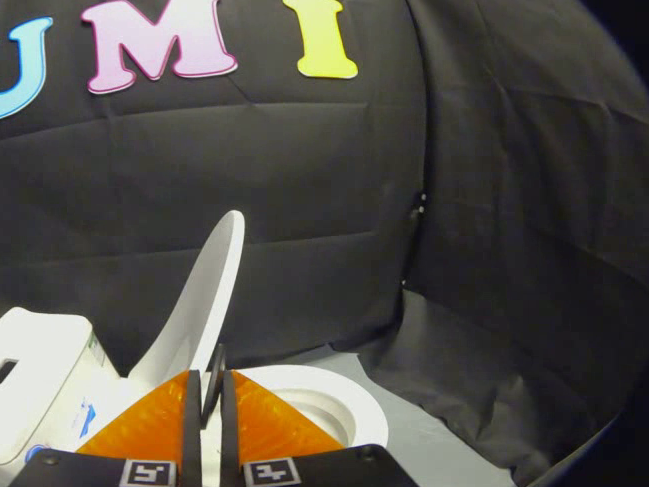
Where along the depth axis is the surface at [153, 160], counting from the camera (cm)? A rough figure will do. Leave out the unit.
68
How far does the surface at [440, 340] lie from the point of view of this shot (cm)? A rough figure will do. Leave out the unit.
105
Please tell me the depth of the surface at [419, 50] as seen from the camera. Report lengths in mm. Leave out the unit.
836
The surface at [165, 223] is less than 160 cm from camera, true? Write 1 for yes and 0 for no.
1
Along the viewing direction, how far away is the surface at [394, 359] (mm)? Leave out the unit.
1248
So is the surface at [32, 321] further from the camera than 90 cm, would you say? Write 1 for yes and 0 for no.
0
